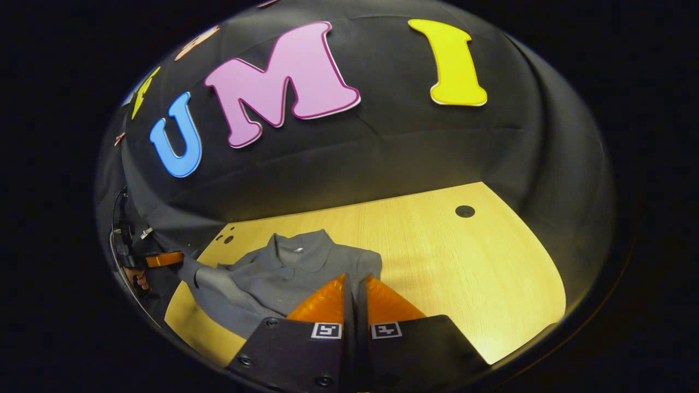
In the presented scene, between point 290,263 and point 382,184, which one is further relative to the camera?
point 382,184

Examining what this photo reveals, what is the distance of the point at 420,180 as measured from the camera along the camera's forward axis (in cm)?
45.9

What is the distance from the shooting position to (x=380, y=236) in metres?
0.403

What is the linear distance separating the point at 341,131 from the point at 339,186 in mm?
178

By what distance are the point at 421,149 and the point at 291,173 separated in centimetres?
34.4

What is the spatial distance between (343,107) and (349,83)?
63mm

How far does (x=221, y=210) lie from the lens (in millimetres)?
551

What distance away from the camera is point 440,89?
270 millimetres

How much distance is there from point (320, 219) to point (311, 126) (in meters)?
0.311

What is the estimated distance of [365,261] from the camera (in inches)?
13.07

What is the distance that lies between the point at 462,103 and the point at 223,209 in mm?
844

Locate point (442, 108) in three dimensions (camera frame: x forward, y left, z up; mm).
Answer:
(304, -207, 236)

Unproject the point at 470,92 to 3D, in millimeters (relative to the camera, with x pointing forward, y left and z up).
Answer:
(258, -282, 289)

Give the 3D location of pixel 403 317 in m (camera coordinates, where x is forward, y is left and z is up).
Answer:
(0.076, -0.031, -0.077)

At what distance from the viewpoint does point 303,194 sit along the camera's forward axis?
51.0 centimetres

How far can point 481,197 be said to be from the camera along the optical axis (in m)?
0.396

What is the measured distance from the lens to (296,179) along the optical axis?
46.2 centimetres

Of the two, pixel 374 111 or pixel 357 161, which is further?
pixel 357 161

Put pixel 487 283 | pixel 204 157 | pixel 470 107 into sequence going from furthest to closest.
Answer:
pixel 204 157 > pixel 470 107 > pixel 487 283

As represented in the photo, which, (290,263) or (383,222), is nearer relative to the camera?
(290,263)

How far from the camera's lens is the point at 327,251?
38.9cm

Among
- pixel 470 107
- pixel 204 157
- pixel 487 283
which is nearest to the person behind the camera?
pixel 487 283

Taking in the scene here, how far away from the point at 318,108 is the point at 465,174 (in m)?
0.446
